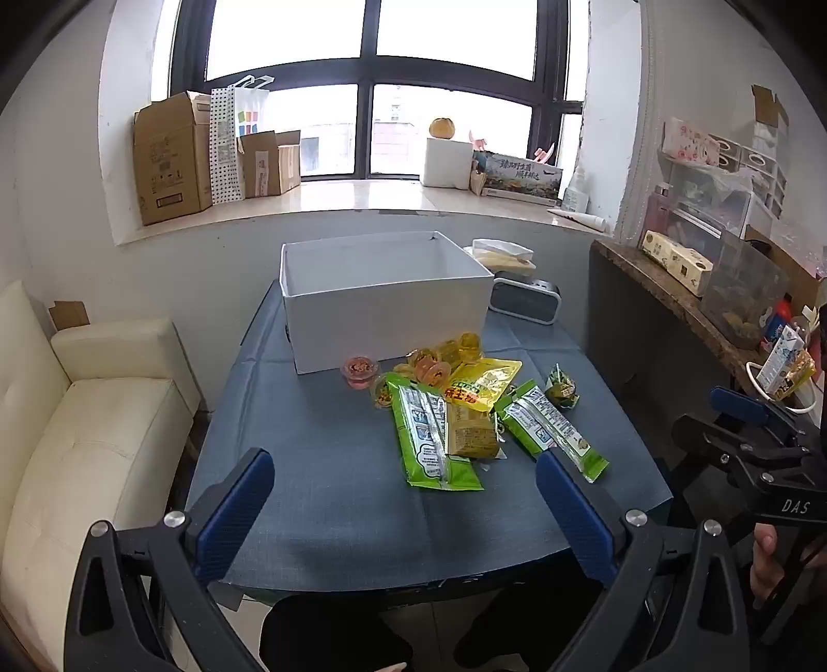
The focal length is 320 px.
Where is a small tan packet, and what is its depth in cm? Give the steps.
Location: (472, 437)
Edges: (446, 430), (495, 429)
Size in the image = sqrt((495 - 446)^2 + (430 - 429)^2) = 49 px
Physical size ≈ 4.9 cm
Distance from the camera = focal length * physical size / size in the image = 320 * 4.9 / 49 = 32.0 cm
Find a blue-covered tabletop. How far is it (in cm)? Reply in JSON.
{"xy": [331, 497], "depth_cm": 28.7}
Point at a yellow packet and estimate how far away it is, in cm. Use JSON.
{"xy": [481, 385], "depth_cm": 38.7}
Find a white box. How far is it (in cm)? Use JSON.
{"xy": [385, 305], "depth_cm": 39.5}
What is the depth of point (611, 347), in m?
1.039
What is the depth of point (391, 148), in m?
1.039
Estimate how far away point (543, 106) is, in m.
0.899
